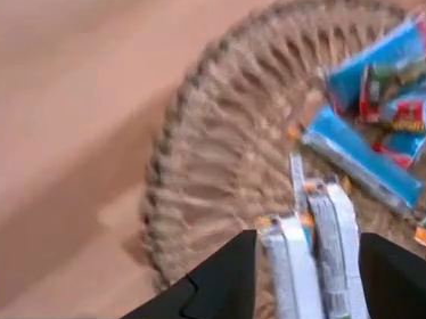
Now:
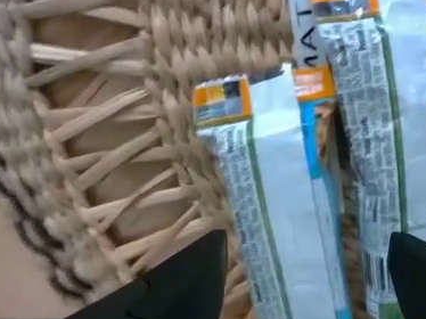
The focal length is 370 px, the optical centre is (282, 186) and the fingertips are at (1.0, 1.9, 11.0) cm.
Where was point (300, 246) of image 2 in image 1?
[304, 287]
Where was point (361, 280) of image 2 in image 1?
[325, 311]
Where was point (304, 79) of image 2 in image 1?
[302, 217]
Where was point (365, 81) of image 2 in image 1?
[327, 219]
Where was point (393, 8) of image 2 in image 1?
[333, 193]
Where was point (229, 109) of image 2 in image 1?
[273, 229]
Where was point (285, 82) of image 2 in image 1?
[295, 218]
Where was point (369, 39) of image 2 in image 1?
[327, 204]
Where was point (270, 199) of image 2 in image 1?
[293, 266]
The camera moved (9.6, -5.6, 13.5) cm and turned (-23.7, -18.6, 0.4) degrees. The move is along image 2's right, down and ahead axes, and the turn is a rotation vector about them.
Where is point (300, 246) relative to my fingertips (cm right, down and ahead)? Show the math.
Match in image 1: (304, 287)
Lens distortion: small
Corrected for the turn = (304, 287) rotated by (23.7, 18.6, -0.4) degrees = (431, 131)
Parallax in x = 431 - 300 = 131 px
Pixels from centre = 431 - 282 = 149 px
Depth = (focal length * move right - pixels from centre * move ahead) / parallax = (370 * 9.6 - 149 * 13.5) / 131 = (3552 - 2011.5) / 131 = 1540.5 / 131 = 11.8 cm
Right of the camera = (x - centre x) * depth / focal length = (300 - 282) * 11.8 / 370 = 0.6 cm
Down from the camera = (y - centre y) * depth / focal length = (246 - 186) * 11.8 / 370 = 1.9 cm
Offset = (right, down, depth) - fingertips = (0.6, 1.9, 11.8) - (1.0, 1.9, 11.0) = (-0.4, 0.0, 0.8) cm
If I closed now, would that point be between the fingertips? maybe
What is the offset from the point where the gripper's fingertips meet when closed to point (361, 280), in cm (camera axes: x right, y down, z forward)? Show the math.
Match in image 1: (325, 311)
Lens distortion: small
Corrected for the turn = (325, 311) rotated by (23.7, 18.6, -0.4) degrees = (452, 155)
Parallax in y = 155 - 280 = -125 px
Pixels from centre = 155 - 186 = -31 px
Depth = (focal length * move down - pixels from centre * move ahead) / parallax = (370 * (-5.6) - (-31) * 13.5) / (-125) = (-2072 - (-418.5)) / (-125) = -1653.5 / (-125) = 13.2 cm
Right of the camera = (x - centre x) * depth / focal length = (361 - 282) * 13.2 / 370 = 2.8 cm
Down from the camera = (y - centre y) * depth / focal length = (280 - 186) * 13.2 / 370 = 3.4 cm
Offset = (right, down, depth) - fingertips = (2.8, 3.4, 13.2) - (1.0, 1.9, 11.0) = (1.8, 1.5, 2.2) cm
If I closed now, would that point be between the fingertips? no
